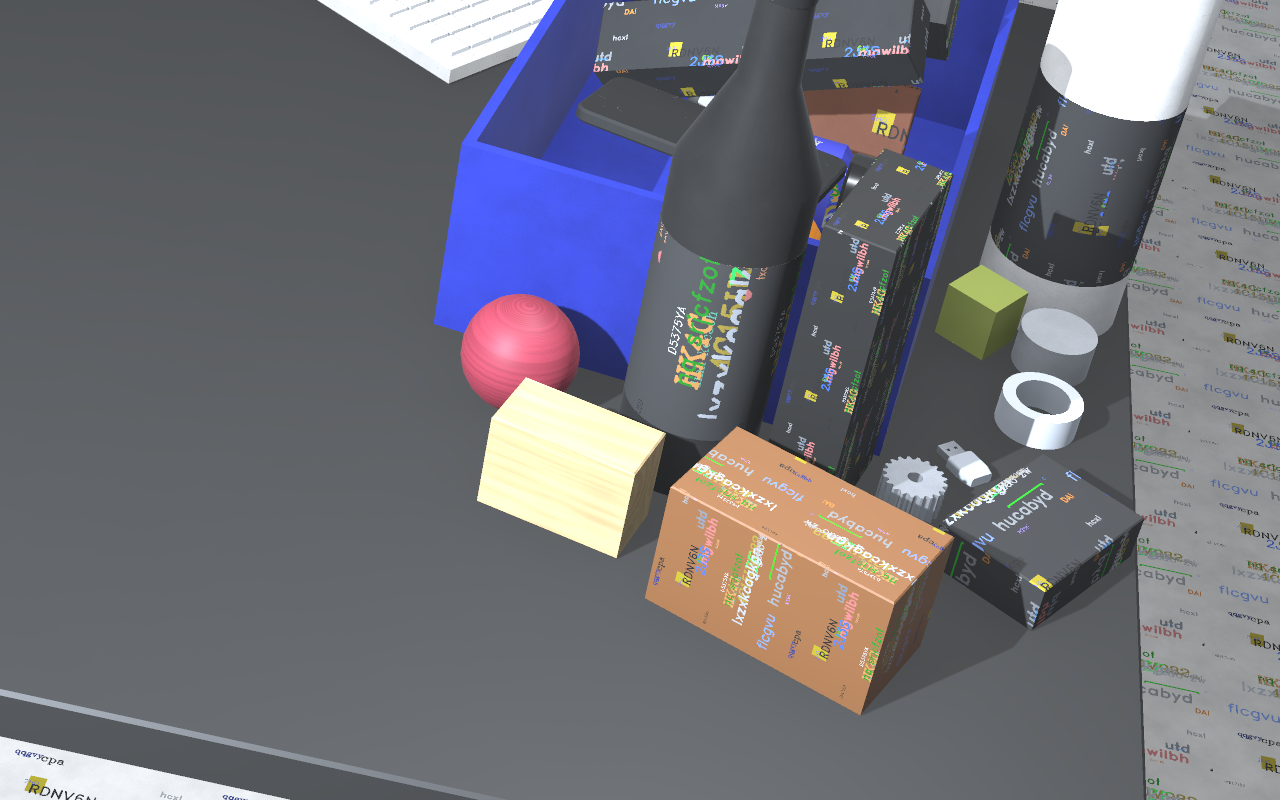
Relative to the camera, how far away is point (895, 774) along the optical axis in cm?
126.6

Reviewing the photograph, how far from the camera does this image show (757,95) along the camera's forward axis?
128.2cm

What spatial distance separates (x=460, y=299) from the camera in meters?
1.477

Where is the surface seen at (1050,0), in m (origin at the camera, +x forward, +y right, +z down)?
(3.679, 0.569, -0.554)

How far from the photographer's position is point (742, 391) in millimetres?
1368

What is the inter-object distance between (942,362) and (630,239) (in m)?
0.227

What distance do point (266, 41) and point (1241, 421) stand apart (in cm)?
155.4

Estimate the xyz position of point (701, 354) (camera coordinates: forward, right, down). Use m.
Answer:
(1.349, 0.031, -0.023)

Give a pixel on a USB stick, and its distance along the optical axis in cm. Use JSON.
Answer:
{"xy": [964, 464], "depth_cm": 145.9}

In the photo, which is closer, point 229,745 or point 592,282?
point 229,745

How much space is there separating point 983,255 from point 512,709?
499 mm

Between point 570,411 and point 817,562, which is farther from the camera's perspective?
point 570,411

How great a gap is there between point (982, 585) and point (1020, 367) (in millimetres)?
214

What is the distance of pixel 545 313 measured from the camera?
140.8 centimetres

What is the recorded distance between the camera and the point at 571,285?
145.3 cm

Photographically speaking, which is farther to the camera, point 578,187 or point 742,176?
point 578,187

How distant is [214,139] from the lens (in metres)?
1.602

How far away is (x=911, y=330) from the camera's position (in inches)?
55.66
